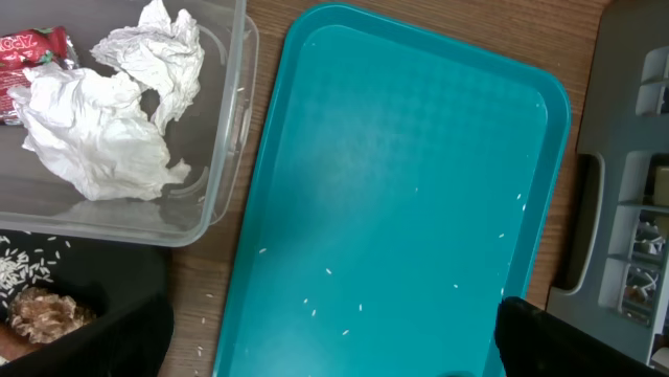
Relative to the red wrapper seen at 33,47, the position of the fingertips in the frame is lower.
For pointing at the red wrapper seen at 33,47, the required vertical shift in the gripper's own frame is up.
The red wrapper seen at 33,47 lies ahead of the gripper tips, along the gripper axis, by 19.4 centimeters.
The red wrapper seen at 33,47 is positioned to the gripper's left.
